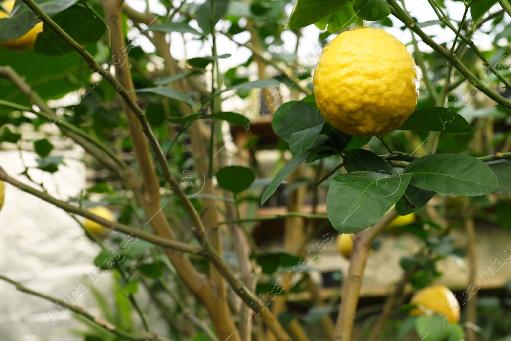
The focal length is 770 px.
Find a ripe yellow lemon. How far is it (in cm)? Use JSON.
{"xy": [366, 82], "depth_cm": 56.9}
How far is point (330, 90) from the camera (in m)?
0.580
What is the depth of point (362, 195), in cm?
50.9
